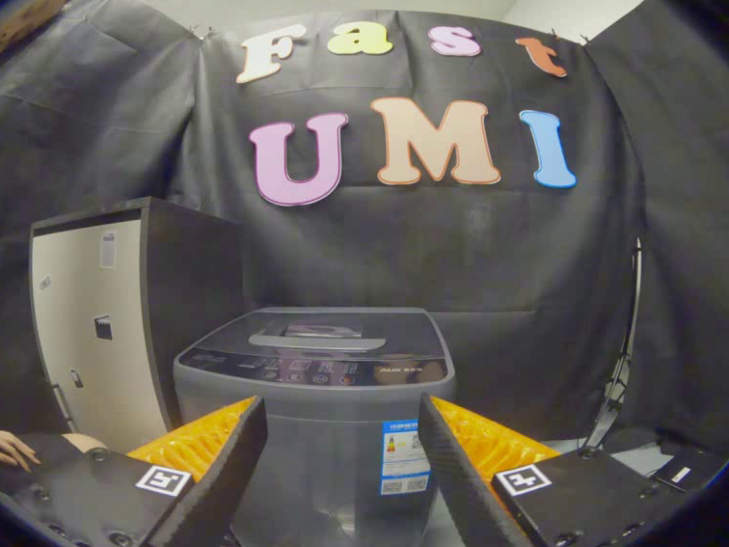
how about the sticker label located at (402, 456), is it farther than 77 centimetres from the camera -> no
Depth reading at the washing machine lid located at (323, 335)? -> 48.1 centimetres
How far is the point at (401, 228) beyond the tall cabinet located at (94, 333) as seen from the camera? -> 46.6 centimetres
What's the z-distance of the point at (320, 253) from the camera? -> 82.7 centimetres
Okay, how far behind the point at (222, 389) does the point at (381, 316) sit? -> 25.7 centimetres
Report the depth value at the point at (229, 68). -> 82.2 centimetres
Depth to the point at (212, 70), please. -> 82.3 centimetres
Determine the distance from the washing machine lid located at (323, 335) to the sticker label located at (402, 456). -> 24.1 centimetres
